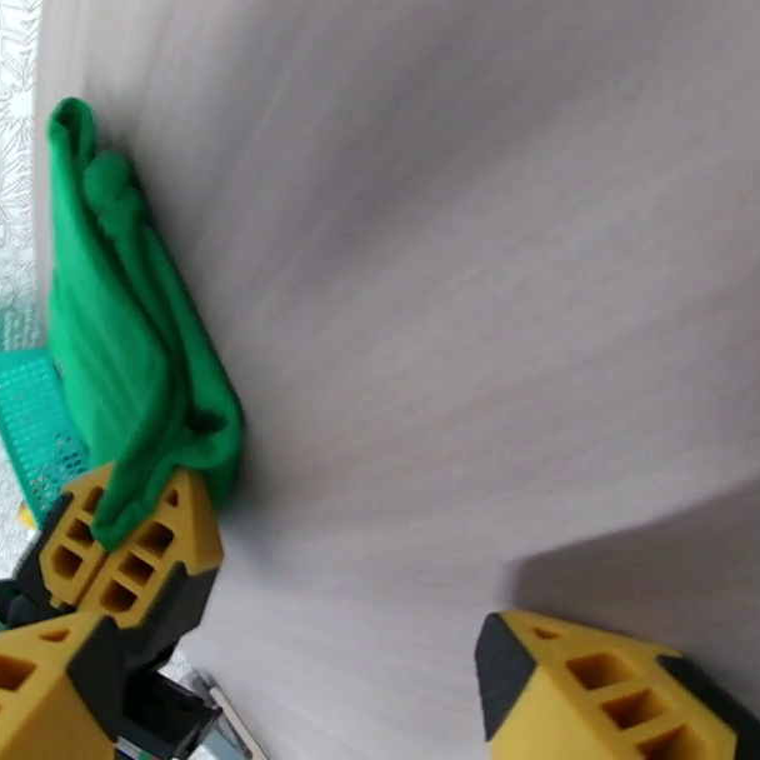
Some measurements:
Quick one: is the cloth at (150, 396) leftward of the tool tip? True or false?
True
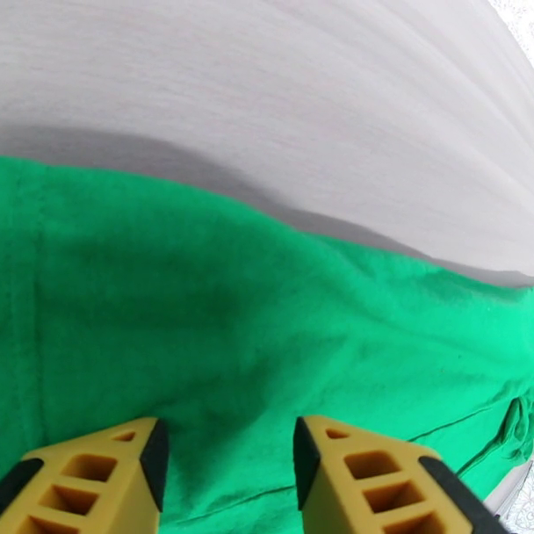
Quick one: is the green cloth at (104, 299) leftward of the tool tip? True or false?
True
